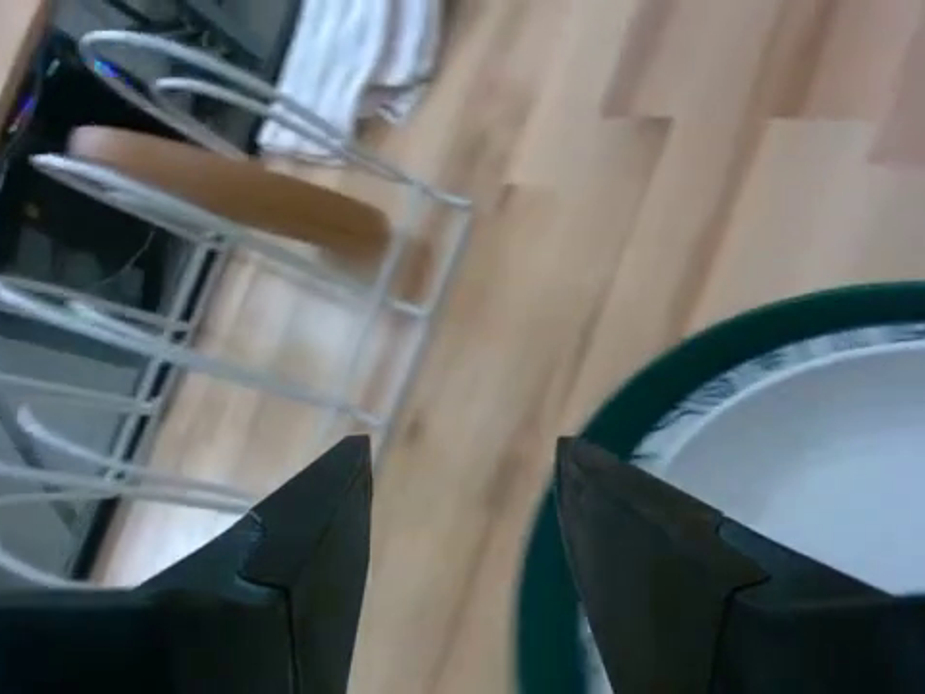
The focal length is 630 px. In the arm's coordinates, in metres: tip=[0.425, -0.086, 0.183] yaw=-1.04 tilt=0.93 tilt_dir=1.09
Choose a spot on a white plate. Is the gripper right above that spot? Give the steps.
White plate: at (854, 455)
Where the gripper would land: (708, 545)
Offset right in the image ≈ 0.056 m
Offset up in the image ≈ 0.025 m
Image right, in the arm's axes = (cos(yaw), sin(yaw)) = (cos(-1.04), sin(-1.04)) = (0.506, -0.862)
Image up, in the arm's axes = (-sin(yaw), cos(yaw)) = (0.862, 0.506)
Move = offset right × image right + offset up × image up = 0.056 × (0.506, -0.862) + 0.025 × (0.862, 0.506) = (0.050, -0.036) m
Target = tip + move = (0.425, -0.086) + (0.050, -0.036) = (0.475, -0.122) m
Length of the move = √(0.050² + (-0.036)²) = 0.062 m
Lined up (within 0.02 m)? 0.062 ≥ 0.02, so no
